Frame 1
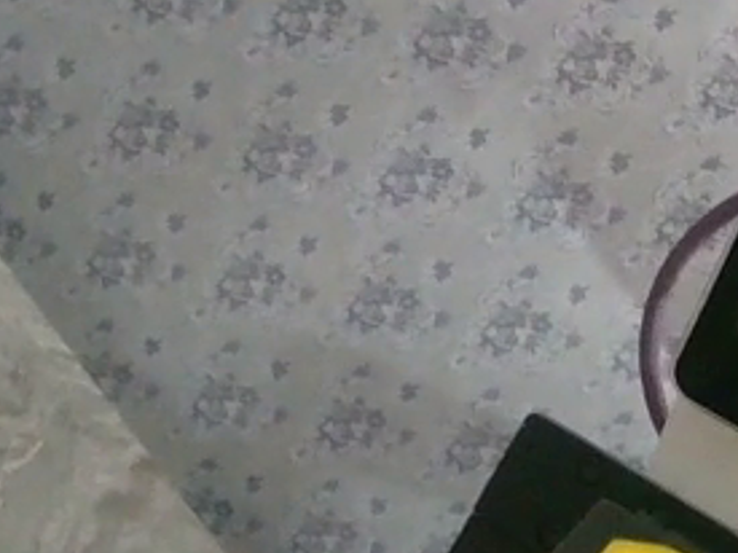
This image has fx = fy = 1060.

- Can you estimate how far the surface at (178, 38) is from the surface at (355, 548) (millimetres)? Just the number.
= 359
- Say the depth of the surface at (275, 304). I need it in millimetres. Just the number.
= 701
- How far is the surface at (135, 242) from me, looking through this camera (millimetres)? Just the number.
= 708
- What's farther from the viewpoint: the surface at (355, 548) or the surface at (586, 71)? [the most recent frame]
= surface at (355, 548)
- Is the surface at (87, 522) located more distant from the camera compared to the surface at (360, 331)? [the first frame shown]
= No
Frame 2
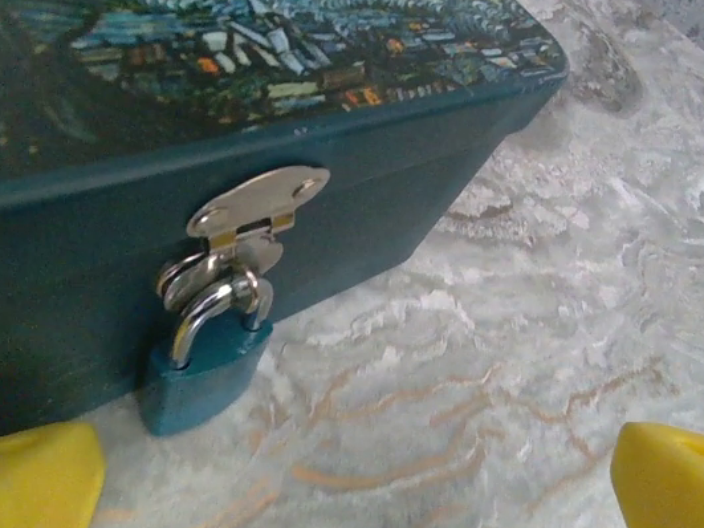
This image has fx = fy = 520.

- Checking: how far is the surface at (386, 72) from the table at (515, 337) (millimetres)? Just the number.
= 110
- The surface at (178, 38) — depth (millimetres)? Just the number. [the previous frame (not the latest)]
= 667
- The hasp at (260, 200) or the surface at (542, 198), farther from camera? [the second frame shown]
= surface at (542, 198)
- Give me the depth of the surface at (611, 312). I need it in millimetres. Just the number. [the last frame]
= 192
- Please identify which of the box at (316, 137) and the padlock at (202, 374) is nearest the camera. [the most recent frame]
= box
